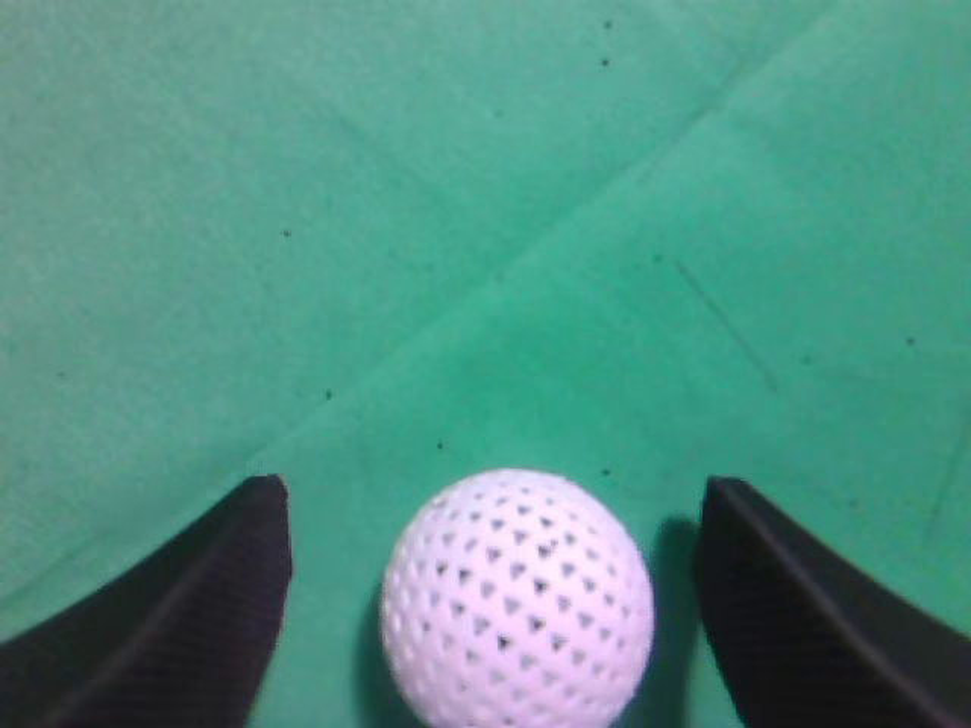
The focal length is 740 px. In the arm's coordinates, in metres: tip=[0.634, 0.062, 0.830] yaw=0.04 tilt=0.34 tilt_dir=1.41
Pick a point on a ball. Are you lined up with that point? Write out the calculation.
Ball: at (515, 595)
Going straight down, the gripper lands at: (499, 534)
Offset right in the image: about 0.000 m
Offset up in the image: about 0.000 m
Image right, in the arm's axes = (cos(yaw), sin(yaw)) = (cos(0.04), sin(0.04)) = (0.999, 0.040)
Image up, in the arm's axes = (-sin(yaw), cos(yaw)) = (-0.040, 0.999)
Move = offset right * image right + offset up * image up = 0.000 * (0.999, 0.040) + 0.000 * (-0.040, 0.999) = (0.000, 0.000) m
Target = tip + move = (0.634, 0.062) + (0.000, 0.000) = (0.634, 0.062) m
Distance to move = sqrt(0.000^2 + 0.000^2) = 0.000 m
Lined up (within 0.02 m)? 0.000 < 0.02, so yes
